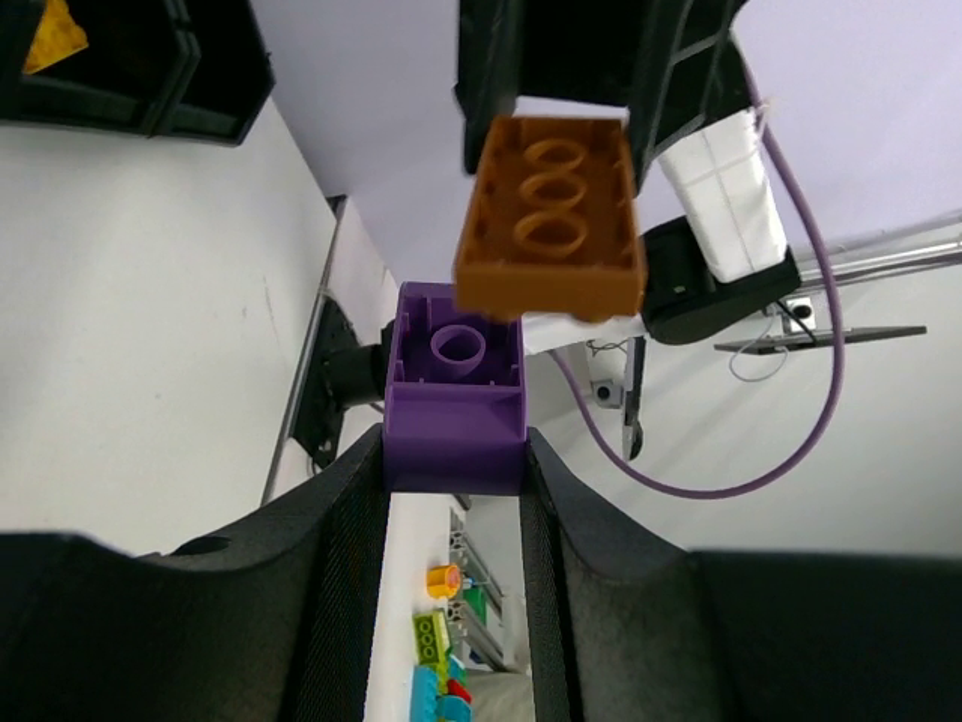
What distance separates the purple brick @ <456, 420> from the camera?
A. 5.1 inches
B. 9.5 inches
A
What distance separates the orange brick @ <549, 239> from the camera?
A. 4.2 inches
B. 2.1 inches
A
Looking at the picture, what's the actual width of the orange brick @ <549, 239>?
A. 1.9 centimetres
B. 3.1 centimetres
B
